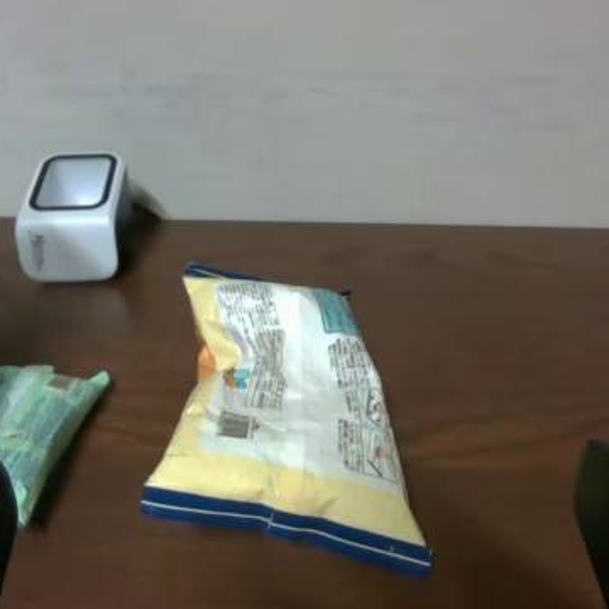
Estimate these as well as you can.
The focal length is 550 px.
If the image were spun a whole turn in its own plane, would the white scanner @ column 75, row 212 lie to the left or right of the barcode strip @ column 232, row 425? Left.
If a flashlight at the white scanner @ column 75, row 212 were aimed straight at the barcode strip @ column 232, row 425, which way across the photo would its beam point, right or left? Right.
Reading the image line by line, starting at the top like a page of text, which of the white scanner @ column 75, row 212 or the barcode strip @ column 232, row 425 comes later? The barcode strip.
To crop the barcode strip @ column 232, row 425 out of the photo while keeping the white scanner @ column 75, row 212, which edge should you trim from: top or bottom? Bottom.
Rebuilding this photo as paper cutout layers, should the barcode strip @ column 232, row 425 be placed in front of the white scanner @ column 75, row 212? Yes.
